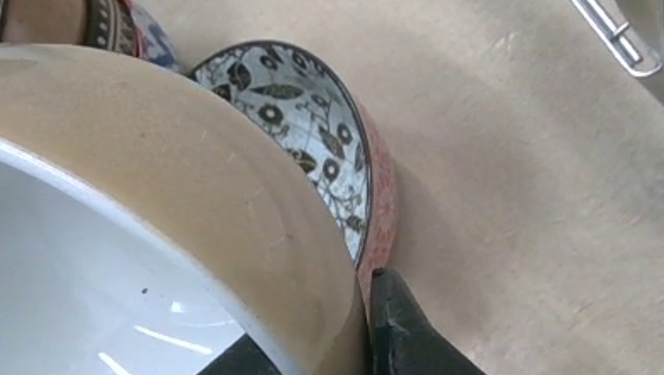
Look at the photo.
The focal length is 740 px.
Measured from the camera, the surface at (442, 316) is 26.5 cm away.
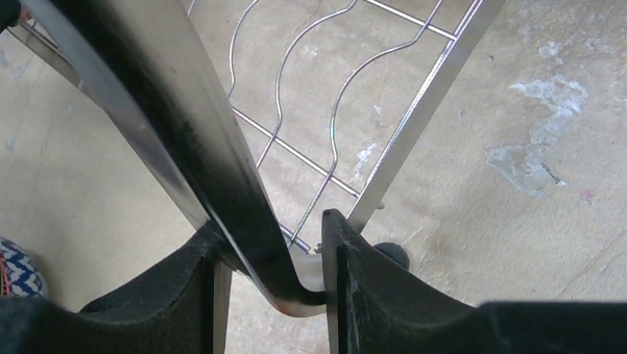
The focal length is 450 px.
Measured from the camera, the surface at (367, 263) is 9.8 cm away.
